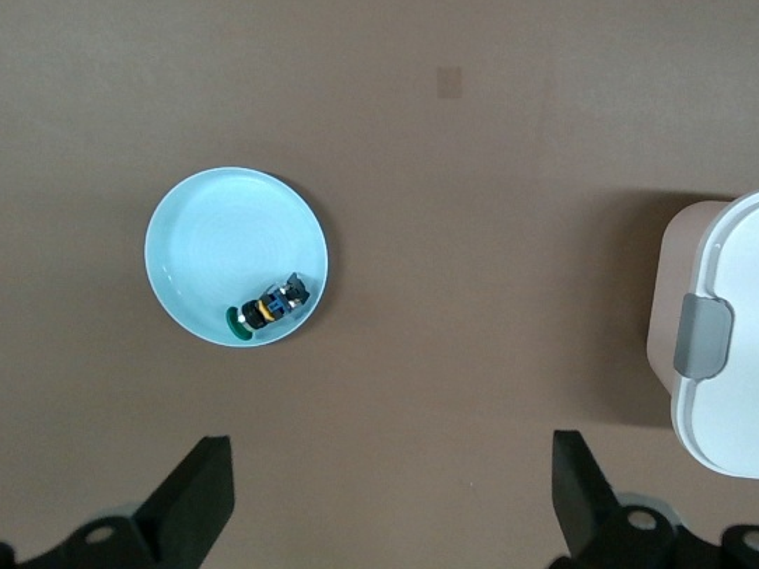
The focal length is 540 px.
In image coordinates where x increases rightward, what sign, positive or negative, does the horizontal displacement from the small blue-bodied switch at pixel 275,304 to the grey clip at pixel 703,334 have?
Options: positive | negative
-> positive
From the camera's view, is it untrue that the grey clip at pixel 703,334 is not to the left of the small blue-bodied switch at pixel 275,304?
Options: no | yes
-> no
